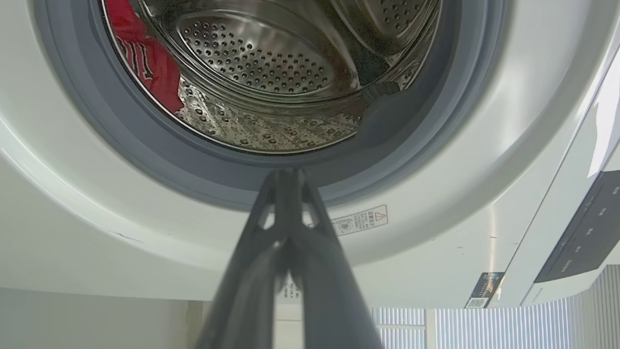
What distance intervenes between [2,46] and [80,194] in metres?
0.149

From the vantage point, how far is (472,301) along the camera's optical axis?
0.438 metres

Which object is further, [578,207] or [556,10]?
[578,207]

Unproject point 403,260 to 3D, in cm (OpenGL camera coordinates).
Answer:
(9.5, -8.8, -39.2)

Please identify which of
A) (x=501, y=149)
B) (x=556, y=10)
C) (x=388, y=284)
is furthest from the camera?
(x=388, y=284)

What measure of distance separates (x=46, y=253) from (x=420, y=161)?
40.6 cm

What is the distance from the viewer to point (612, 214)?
0.373 m

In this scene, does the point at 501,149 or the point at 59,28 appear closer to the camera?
the point at 59,28

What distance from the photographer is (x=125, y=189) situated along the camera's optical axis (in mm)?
368

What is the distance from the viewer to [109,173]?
35.6 cm

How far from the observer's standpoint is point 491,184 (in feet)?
1.120

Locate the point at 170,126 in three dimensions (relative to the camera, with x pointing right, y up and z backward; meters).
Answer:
(-0.149, 0.051, -0.388)

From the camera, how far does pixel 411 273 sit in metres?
0.406

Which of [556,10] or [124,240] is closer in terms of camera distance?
[556,10]

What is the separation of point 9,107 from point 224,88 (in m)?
0.435

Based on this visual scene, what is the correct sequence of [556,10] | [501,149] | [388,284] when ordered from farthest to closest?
1. [388,284]
2. [501,149]
3. [556,10]

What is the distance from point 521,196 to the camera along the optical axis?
340 mm

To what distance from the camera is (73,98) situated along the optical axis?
305mm

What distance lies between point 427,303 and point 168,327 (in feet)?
4.008

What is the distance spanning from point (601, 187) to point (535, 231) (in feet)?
0.222

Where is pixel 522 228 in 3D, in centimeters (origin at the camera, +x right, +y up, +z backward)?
(20.2, -5.2, -36.7)

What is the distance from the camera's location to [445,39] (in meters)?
0.280

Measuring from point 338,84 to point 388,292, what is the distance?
17.30 inches
